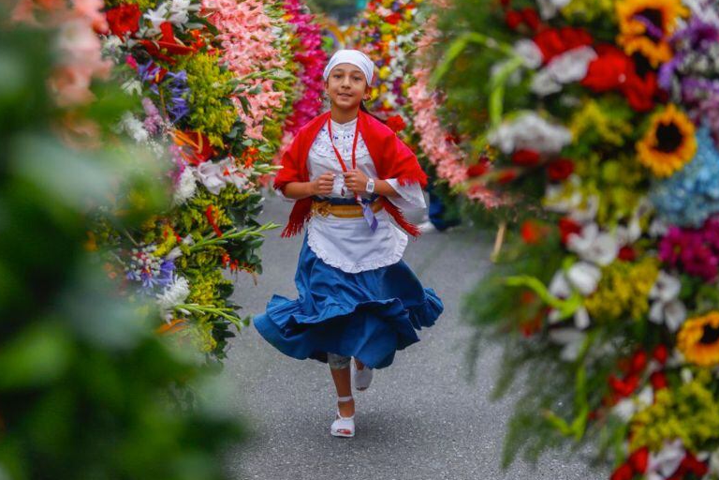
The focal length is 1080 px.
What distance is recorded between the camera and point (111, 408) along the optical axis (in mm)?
1063

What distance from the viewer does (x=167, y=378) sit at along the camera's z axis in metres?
1.12

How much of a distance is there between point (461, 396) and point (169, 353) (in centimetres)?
467

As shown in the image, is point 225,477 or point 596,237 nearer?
point 225,477

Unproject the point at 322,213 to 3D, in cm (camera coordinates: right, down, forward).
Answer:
(-18, -13, 520)

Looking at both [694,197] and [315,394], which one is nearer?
[694,197]

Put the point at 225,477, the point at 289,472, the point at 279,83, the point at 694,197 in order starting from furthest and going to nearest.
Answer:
the point at 279,83 > the point at 289,472 > the point at 694,197 > the point at 225,477

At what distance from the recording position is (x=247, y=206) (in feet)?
15.4

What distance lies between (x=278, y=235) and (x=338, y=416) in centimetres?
632

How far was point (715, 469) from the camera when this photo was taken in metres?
2.27

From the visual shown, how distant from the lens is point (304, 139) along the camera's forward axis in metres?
5.18

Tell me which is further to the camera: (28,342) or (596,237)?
(596,237)

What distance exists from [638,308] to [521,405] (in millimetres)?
339

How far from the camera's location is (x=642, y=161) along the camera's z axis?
85.3 inches

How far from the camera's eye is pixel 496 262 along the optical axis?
7.70ft

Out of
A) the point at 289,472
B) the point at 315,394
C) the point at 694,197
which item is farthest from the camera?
the point at 315,394

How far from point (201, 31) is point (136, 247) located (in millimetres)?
1195

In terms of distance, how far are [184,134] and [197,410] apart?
3.20m

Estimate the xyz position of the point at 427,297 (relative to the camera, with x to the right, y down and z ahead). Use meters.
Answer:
(0.34, 0.29, 5.46)

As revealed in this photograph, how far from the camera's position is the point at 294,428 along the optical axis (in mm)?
5110

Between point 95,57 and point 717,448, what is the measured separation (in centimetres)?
160

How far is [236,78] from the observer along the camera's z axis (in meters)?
4.61

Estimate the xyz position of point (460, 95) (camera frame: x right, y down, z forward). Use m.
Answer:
(0.22, -0.31, 2.33)
